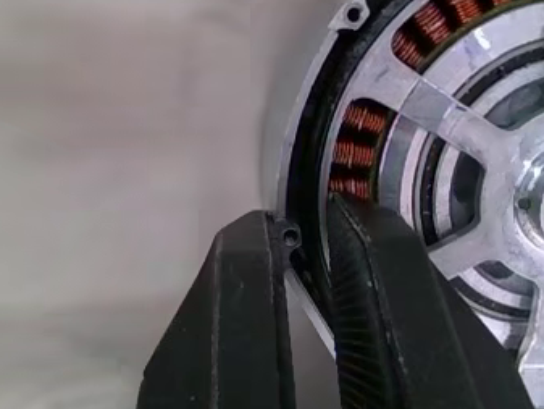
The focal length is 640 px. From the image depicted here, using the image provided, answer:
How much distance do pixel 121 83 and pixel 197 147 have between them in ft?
0.052

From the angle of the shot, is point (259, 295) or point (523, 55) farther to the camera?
point (523, 55)

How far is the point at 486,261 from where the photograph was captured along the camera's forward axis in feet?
0.355

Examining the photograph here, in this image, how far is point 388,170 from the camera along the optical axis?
10.4cm

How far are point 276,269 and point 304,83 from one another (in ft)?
0.115

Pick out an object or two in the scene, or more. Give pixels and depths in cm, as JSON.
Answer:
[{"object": "motor housing", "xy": [539, 185], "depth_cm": 10.3}]

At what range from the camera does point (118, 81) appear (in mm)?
98

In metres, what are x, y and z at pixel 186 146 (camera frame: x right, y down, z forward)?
(-0.014, -0.010, 0.103)

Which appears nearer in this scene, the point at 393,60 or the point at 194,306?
the point at 194,306

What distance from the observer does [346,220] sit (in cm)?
8.7

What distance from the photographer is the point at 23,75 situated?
9.4 centimetres

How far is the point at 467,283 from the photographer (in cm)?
11.0

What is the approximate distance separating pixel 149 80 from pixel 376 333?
5.6 cm

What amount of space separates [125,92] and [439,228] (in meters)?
0.056

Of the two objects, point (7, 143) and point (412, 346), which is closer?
point (412, 346)

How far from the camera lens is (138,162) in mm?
102

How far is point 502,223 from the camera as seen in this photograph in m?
0.105

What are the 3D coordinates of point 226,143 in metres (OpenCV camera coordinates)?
(-0.007, -0.010, 0.103)
